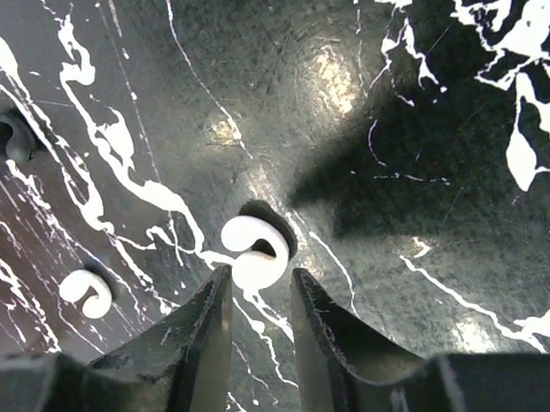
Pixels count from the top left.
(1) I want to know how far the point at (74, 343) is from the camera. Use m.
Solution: Around 0.29 m
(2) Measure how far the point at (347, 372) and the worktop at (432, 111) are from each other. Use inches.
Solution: Around 3 in
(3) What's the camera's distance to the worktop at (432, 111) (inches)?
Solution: Around 5 in
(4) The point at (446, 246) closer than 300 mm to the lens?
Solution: Yes
